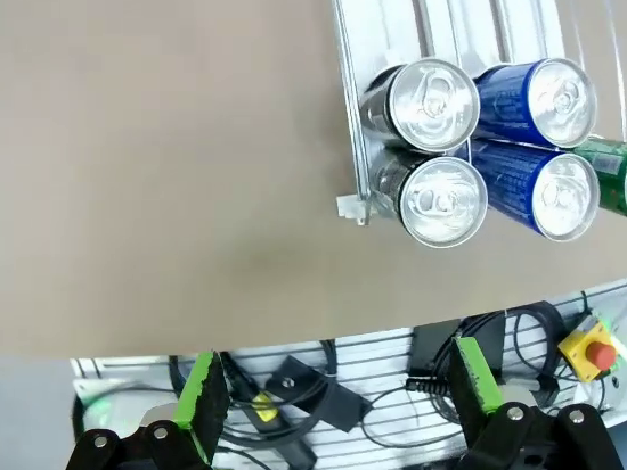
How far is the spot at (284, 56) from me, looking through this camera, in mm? Approx. 315 millimetres.
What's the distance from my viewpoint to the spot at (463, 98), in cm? Approx. 20.9 centimetres.
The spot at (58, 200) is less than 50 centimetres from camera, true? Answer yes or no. Yes.
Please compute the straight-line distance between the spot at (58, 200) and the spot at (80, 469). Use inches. Approx. 12.8 inches.
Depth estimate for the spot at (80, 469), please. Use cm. Approx. 8.3 centimetres.
